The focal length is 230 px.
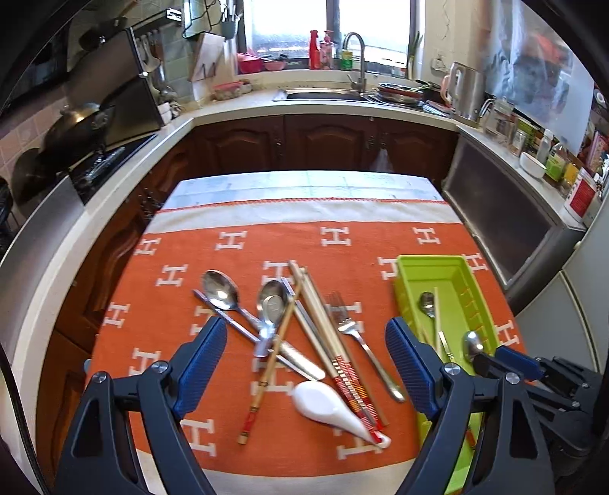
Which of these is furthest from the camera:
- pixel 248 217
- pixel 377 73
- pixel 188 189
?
pixel 377 73

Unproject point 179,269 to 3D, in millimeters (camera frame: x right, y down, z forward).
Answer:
(-199, 17, 340)

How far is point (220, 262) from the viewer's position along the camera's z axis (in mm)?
349

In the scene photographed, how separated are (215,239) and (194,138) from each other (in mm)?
632

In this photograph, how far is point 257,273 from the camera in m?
0.336

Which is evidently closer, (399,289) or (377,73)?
(399,289)

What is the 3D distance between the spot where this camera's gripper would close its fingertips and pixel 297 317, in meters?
0.163

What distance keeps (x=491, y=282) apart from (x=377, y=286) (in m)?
0.228

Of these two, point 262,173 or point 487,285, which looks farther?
point 262,173

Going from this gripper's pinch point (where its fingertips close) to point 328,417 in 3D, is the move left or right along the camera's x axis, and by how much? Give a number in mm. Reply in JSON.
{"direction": "right", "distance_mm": 25}

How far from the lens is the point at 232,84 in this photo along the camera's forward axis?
2.855ft

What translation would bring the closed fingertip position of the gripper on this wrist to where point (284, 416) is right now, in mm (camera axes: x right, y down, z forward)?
(-20, 131, 76)

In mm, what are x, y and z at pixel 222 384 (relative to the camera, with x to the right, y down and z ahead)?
(-92, 143, 228)

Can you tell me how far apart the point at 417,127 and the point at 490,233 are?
0.501 metres

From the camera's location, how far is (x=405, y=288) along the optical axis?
0.264 m

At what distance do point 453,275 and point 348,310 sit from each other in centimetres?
18.0

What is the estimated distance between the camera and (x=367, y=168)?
0.908 m

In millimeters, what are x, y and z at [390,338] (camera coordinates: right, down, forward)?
(44, 40, 108)

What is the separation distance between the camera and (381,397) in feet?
0.709

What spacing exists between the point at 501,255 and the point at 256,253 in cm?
78.1

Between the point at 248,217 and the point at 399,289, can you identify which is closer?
the point at 399,289

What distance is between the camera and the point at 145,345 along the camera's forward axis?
0.251 meters

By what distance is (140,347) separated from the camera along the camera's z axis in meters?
0.247

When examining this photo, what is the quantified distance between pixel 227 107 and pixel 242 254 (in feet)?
2.407

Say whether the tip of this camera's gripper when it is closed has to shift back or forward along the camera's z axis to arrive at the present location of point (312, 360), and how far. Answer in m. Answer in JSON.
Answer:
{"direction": "forward", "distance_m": 0.121}

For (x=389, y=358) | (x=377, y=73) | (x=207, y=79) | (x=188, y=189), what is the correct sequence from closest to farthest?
1. (x=389, y=358)
2. (x=188, y=189)
3. (x=207, y=79)
4. (x=377, y=73)

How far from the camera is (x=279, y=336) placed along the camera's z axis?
26.2 cm
